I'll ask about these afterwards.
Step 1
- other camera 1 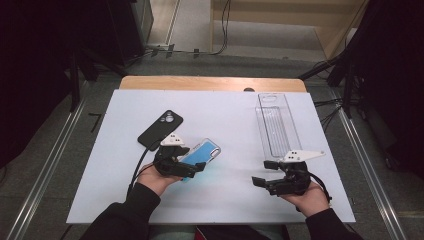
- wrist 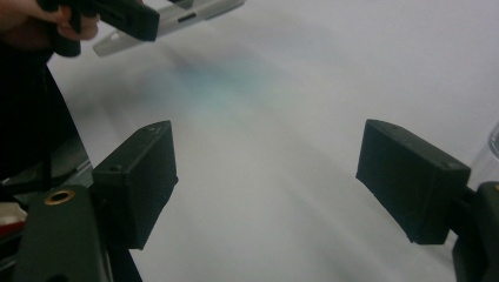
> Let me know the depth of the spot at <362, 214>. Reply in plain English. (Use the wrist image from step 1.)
The camera sees the spot at <362, 214> at a depth of 0.157 m.
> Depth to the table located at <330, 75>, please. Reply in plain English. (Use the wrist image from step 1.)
The camera is separated from the table located at <330, 75> by 0.226 m.
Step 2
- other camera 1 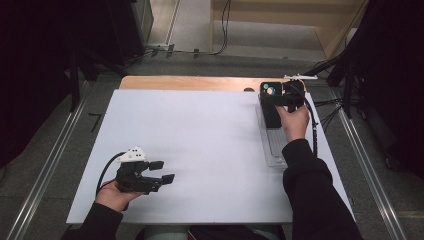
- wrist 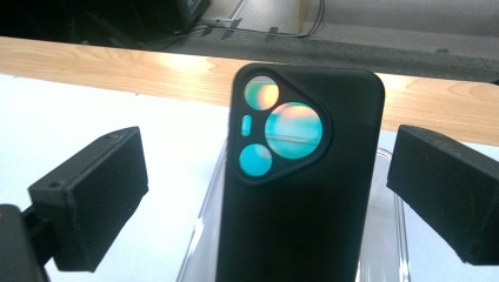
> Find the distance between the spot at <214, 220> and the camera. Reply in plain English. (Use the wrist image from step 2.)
Along the camera's viewing axis, the spot at <214, 220> is 0.204 m out.
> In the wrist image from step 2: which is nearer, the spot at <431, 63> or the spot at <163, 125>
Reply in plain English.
Looking at the spot at <431, 63> and the spot at <163, 125>, what sits nearer the lens is the spot at <163, 125>.
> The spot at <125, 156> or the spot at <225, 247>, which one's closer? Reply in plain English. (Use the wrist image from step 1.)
Between the spot at <225, 247> and the spot at <125, 156>, the one more in the foreground is the spot at <125, 156>.
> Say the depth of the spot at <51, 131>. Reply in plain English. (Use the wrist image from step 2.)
The spot at <51, 131> lies at roughly 0.286 m from the camera.
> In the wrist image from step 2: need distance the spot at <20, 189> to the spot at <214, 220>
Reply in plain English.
distance from the spot at <20, 189> to the spot at <214, 220> is roughly 0.199 m
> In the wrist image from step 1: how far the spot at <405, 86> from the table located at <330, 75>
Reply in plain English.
Going straight from the spot at <405, 86> to the table located at <330, 75> covers 0.059 m.
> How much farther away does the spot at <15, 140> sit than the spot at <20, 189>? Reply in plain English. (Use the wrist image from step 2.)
Relative to the spot at <20, 189>, the spot at <15, 140> is further back by 0.039 m.
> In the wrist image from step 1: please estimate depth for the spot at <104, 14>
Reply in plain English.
By my estimate, the spot at <104, 14> is 0.177 m from the camera.
